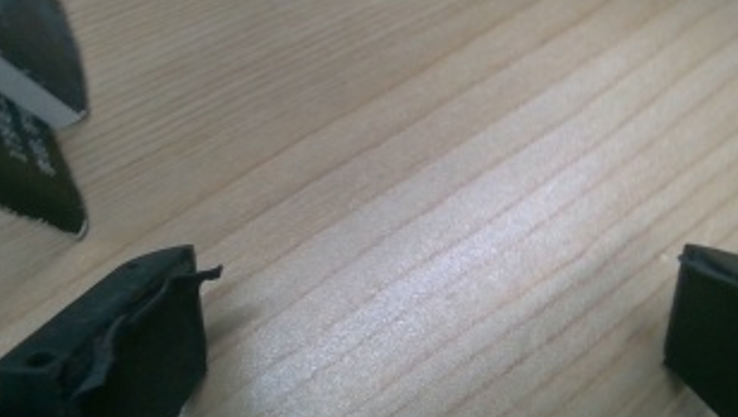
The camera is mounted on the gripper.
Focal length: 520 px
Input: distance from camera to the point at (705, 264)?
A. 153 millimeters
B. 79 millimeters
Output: B. 79 millimeters
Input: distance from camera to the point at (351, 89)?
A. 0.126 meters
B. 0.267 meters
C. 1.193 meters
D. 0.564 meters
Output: A. 0.126 meters
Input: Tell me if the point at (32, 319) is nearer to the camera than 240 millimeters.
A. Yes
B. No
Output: A. Yes
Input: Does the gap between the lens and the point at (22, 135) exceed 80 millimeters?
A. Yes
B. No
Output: A. Yes
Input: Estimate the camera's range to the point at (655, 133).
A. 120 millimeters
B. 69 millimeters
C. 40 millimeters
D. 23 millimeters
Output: A. 120 millimeters
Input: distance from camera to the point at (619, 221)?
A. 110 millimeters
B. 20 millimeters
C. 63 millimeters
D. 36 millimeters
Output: A. 110 millimeters
